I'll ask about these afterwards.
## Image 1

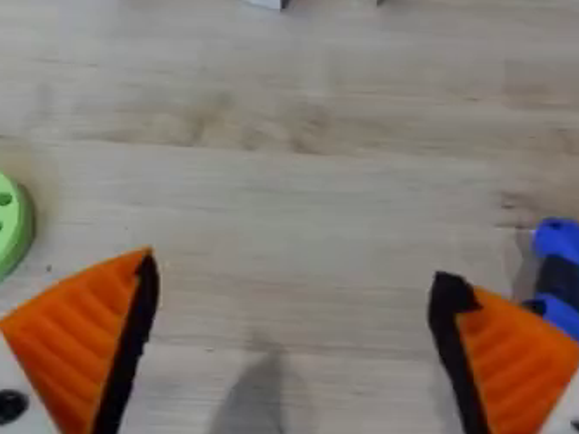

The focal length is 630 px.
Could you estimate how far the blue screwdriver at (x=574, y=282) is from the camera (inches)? That's 14.2 inches.
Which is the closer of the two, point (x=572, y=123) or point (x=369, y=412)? Point (x=369, y=412) is closest.
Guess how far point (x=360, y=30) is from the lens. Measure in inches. Estimated at 18.7 inches.
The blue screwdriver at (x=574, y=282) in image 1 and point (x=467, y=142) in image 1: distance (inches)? About 4.9 inches, straight-line.
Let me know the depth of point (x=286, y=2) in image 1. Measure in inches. Roughly 19.0 inches.
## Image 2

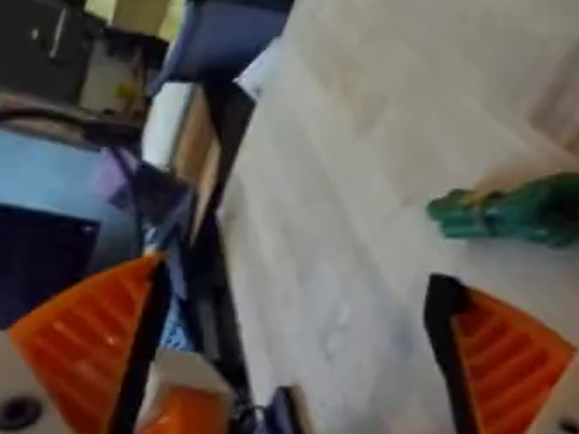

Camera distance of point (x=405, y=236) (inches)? I'd say 16.8 inches.
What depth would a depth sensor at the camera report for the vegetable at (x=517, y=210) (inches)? Maybe 11.3 inches.
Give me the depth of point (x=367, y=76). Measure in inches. Around 21.7 inches.
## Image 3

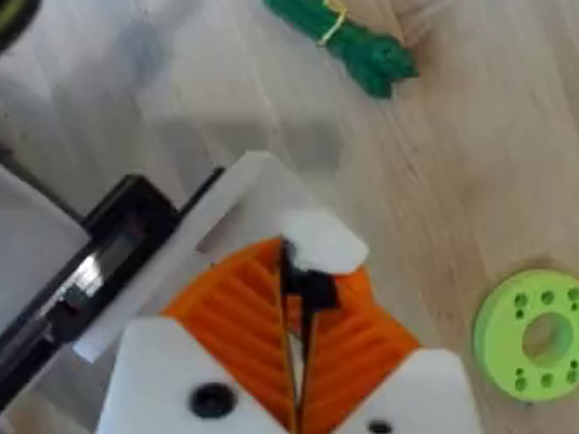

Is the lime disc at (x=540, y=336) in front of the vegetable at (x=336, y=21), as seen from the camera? No
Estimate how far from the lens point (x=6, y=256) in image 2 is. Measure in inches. Somewhere near 72.4 inches.
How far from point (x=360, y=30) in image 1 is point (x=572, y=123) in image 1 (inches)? ~6.5 inches
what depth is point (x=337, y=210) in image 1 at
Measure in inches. Its depth is about 16.4 inches.
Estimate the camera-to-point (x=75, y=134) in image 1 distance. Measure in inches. Its depth is about 17.3 inches.
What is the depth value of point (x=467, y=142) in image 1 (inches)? It's about 17.2 inches away.
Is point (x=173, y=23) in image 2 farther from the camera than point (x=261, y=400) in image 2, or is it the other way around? Looks like point (x=173, y=23) in image 2.
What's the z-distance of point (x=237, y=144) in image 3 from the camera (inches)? Its depth is about 15.0 inches.
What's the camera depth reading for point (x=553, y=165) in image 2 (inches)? Maybe 12.3 inches.
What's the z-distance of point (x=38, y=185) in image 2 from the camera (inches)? It's 117.2 inches away.
